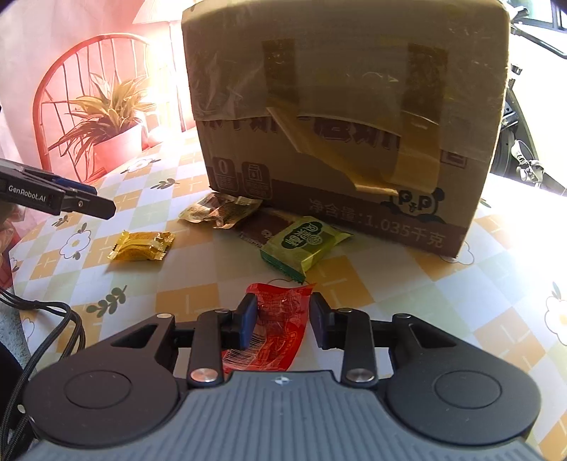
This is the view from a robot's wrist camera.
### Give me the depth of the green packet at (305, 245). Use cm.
Around 21.3cm.

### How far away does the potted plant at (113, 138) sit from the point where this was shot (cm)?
Around 49.2cm.

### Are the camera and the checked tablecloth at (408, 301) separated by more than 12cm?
Yep.

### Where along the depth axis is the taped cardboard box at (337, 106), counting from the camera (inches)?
Around 7.1in.

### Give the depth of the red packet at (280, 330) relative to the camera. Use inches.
Around 5.4in.

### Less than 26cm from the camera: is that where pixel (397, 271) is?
Yep.

